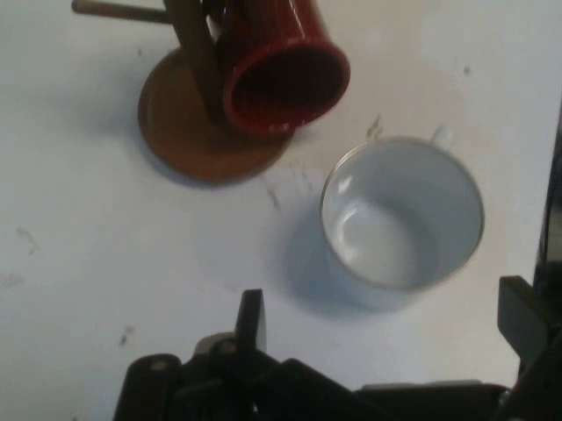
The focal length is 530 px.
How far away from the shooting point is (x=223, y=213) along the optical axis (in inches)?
17.56

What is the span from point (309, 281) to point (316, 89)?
153mm

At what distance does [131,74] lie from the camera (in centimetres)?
49.8

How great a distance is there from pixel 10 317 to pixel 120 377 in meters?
0.105

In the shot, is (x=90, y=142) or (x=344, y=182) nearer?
(x=344, y=182)

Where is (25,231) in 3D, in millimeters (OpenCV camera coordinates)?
(-216, 18, 452)

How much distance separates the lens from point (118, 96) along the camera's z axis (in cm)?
49.1

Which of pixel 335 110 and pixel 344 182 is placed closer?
pixel 344 182

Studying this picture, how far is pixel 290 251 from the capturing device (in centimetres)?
43.2

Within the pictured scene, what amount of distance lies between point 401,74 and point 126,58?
256 mm

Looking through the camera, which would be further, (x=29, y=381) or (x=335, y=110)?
(x=335, y=110)

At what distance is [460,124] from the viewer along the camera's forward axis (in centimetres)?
46.1

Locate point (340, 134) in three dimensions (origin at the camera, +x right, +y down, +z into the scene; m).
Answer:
(0.051, -0.066, 0.464)

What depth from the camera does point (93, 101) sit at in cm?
49.0

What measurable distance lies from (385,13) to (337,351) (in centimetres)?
31.4

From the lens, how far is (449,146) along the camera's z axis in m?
0.448

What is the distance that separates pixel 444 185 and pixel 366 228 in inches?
2.96

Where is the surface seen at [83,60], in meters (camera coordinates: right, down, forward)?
(-0.187, -0.141, 0.506)

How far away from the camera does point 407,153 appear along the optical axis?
374 mm

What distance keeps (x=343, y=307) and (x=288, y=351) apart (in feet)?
0.178

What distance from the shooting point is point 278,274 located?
1.397ft
